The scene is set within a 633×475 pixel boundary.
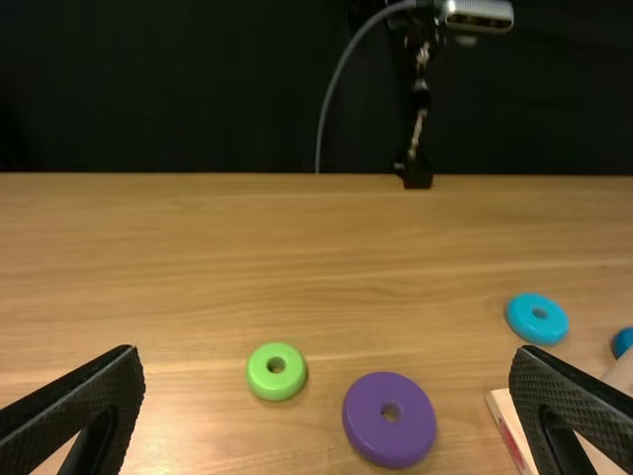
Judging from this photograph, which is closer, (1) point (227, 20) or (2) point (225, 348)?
(2) point (225, 348)

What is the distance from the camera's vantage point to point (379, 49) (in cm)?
60.0

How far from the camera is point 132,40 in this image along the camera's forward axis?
54.6 cm

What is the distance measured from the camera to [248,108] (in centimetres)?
62.4

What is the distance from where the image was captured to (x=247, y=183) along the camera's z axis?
1.990 feet

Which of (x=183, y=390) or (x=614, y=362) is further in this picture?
(x=614, y=362)

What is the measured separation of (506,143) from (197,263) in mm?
631

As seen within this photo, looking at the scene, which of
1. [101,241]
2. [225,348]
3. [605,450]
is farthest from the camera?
[101,241]

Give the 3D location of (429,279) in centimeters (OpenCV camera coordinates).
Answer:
(13.3, 5.3, 46.7)

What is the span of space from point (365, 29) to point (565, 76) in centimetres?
39.9

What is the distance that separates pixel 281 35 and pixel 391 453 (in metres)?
0.551

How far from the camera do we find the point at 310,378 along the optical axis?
1.155 ft

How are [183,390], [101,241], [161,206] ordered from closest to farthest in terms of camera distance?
[183,390], [101,241], [161,206]

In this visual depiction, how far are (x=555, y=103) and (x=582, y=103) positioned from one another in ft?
0.178

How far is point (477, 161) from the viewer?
2.526ft

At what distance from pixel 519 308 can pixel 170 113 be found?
1.852ft

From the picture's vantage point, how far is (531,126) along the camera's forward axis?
2.429 ft

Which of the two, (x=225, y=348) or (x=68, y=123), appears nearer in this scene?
(x=225, y=348)

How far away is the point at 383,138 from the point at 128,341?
1.675 ft

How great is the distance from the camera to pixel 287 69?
597mm

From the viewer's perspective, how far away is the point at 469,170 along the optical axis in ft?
2.562

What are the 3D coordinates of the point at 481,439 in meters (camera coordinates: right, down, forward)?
(0.135, 0.171, 0.320)

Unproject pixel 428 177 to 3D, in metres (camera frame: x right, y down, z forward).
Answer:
(0.176, -0.094, 0.626)
